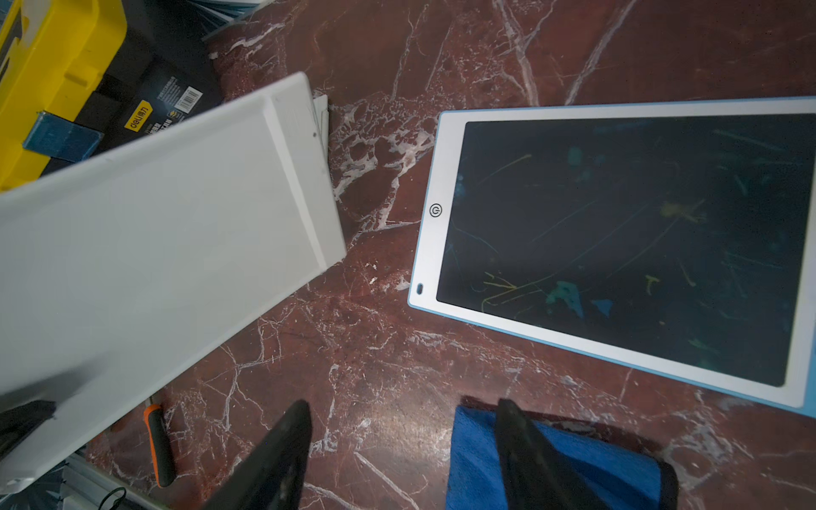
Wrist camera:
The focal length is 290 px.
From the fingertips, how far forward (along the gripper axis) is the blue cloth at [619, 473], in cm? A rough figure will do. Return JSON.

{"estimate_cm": 5}

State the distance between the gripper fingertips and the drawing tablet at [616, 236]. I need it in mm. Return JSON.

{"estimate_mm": 221}

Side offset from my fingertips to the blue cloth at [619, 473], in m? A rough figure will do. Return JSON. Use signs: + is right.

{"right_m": 0.15}

